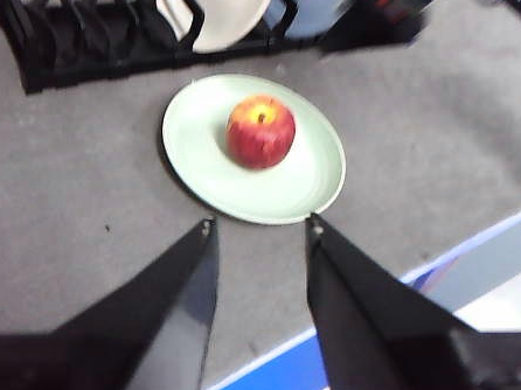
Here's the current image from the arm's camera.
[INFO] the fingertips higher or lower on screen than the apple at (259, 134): lower
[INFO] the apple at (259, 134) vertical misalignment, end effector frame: down by 12 cm
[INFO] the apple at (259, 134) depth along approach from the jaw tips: 36 cm
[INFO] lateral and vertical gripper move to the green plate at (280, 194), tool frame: right by 2 cm, down by 18 cm
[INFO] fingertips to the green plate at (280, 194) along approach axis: 37 cm
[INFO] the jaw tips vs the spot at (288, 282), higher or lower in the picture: higher
